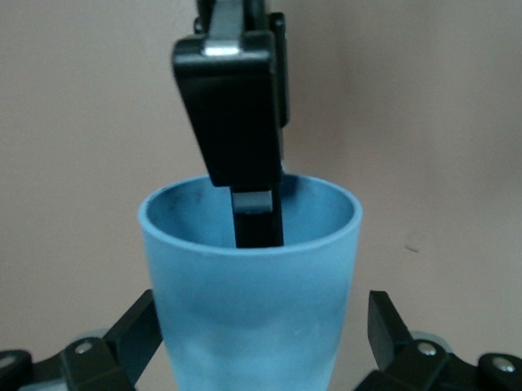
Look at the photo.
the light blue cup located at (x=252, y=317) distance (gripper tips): 0.056 meters
